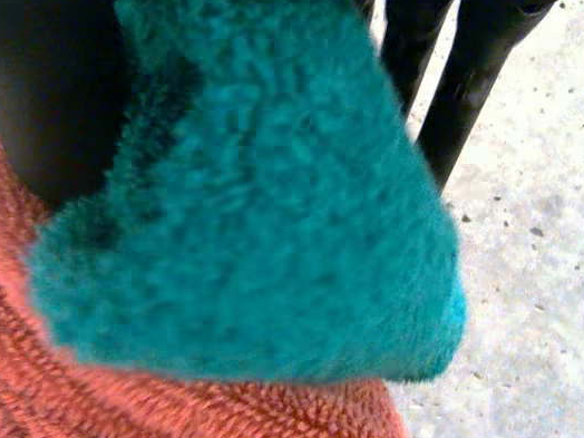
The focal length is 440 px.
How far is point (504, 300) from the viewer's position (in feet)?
1.588

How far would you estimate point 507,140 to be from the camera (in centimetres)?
50.3

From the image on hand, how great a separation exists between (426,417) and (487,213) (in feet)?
0.773

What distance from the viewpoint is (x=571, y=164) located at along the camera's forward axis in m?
0.490

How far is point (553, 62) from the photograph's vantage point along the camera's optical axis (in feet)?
1.655

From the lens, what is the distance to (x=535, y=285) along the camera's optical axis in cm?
48.1

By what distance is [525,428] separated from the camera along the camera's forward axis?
46.6 centimetres

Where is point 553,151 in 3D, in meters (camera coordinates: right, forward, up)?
(0.286, 0.494, 0.074)

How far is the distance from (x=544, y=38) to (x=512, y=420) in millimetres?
422

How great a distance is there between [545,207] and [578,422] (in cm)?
22.6

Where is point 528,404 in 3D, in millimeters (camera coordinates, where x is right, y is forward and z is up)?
(250, 468, -196)

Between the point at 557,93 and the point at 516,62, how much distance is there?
56 mm

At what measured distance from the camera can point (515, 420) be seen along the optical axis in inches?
18.44

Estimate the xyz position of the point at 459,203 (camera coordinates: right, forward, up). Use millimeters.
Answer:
(188, 504, 17)

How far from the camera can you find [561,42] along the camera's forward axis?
19.89 inches

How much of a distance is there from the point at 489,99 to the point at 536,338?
0.268m

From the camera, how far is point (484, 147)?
0.507 m

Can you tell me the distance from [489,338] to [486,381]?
1.84 inches
